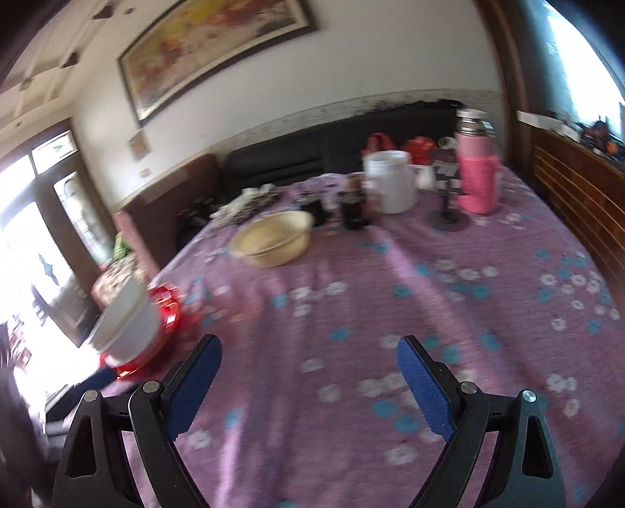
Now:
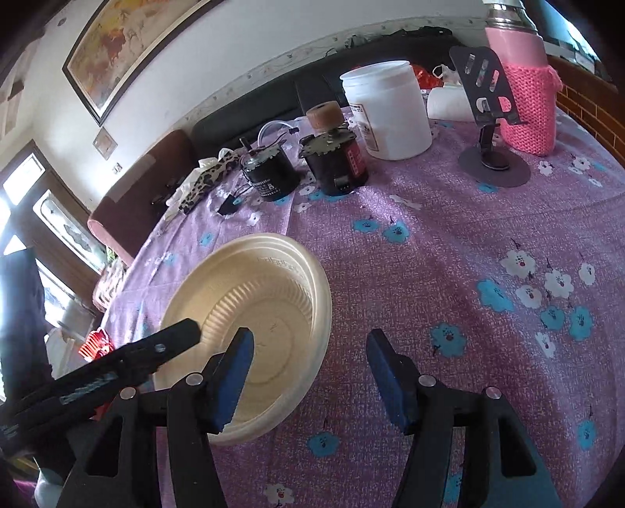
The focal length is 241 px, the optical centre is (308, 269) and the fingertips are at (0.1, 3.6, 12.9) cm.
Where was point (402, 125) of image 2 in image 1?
[397, 194]
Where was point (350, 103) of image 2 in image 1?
[367, 174]
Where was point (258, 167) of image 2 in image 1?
[306, 204]
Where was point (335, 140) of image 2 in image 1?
[358, 197]
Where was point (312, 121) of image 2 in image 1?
[348, 184]
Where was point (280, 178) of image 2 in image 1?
[316, 214]
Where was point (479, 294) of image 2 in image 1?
[418, 277]
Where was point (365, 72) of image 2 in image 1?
[380, 157]
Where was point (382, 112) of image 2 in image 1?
[386, 185]
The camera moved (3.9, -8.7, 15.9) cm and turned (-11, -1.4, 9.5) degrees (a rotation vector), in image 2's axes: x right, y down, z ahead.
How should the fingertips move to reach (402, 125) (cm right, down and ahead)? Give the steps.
Match in image 1: (397, 194)
Lens distortion: too large to triangulate
Depth by eye ≈ 20.5 cm
Right of the camera ≈ 9.9 cm
Down from the camera ≈ -15.1 cm
From the fingertips = (right, down, depth) - fingertips = (9.9, -15.1, 20.5) - (0.1, 3.6, 12.9) = (9.8, -18.7, 7.6) cm
If I closed now, would that point be between the fingertips? no
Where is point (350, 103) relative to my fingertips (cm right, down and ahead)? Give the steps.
Match in image 1: (367, 174)
Lens distortion: too large to triangulate
Depth by eye ≈ 21.2 cm
Right of the camera ≈ 4.5 cm
Down from the camera ≈ -17.9 cm
From the fingertips = (right, down, depth) - fingertips = (4.5, -17.9, 21.2) - (0.1, 3.6, 12.9) = (4.4, -21.5, 8.3) cm
If I closed now, would that point be between the fingertips? no
